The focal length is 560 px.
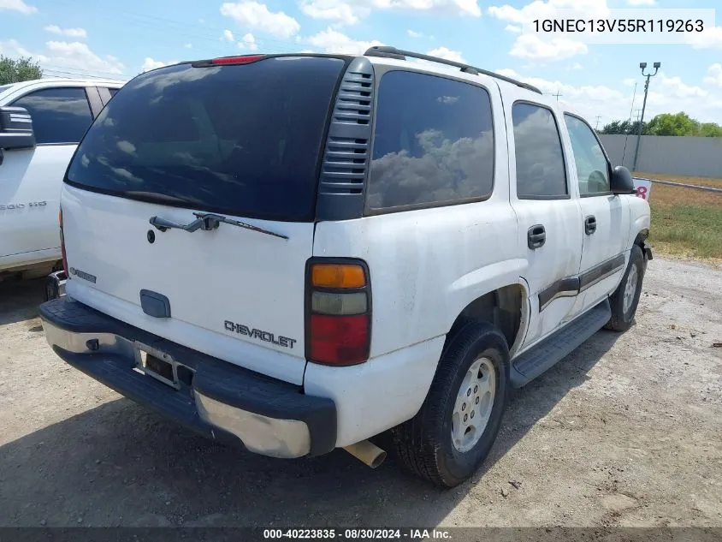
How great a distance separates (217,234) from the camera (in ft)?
7.26

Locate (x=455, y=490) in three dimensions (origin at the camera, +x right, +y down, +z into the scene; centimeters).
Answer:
(48, 111, 286)

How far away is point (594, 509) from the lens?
2.78 metres

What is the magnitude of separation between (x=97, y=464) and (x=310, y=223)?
6.27 feet

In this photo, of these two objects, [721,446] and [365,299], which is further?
[721,446]

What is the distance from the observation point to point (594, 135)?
14.8 ft

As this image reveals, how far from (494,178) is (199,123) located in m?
1.44

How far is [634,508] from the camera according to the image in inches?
110

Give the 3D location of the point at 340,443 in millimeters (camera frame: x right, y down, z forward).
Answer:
(-79, 650, 2129)

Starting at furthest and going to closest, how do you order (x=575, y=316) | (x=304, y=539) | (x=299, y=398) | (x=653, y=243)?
1. (x=653, y=243)
2. (x=575, y=316)
3. (x=304, y=539)
4. (x=299, y=398)

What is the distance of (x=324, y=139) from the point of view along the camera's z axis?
210 centimetres

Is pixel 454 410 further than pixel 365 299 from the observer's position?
Yes

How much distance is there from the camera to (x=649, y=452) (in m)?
3.31

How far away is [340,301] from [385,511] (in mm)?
1223

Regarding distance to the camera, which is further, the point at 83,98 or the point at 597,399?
the point at 83,98

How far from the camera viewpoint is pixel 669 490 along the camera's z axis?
2.96 metres

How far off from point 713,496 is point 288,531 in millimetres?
2182

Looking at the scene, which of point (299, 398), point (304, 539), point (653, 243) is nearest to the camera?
point (299, 398)

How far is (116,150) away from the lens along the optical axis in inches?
110

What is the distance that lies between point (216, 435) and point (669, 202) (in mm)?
24853

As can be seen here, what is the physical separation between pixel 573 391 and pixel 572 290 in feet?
2.90

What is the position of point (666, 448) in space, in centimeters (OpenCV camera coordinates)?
(183, 106, 337)

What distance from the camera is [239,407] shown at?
2.06 meters
